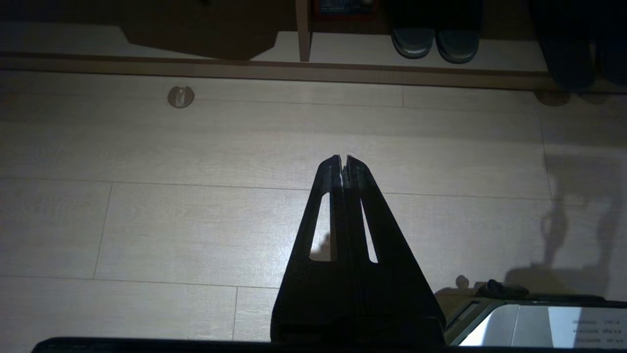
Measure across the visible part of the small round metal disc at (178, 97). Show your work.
Real size ≈ 6.3 cm
Edge pixels: (167, 97), (194, 97)
Apparent size = 194 - 167 = 27 px
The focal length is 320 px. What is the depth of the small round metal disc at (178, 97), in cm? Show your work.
Distance = focal length * real size / apparent size = 320 * 6.3 / 27 = 74.7 cm
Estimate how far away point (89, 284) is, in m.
0.624
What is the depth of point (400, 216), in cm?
65.9
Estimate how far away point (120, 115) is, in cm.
70.8
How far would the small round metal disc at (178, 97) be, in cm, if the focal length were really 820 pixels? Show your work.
Distance = focal length * real size / apparent size = 820 * 6.3 / 27 = 191.3 cm
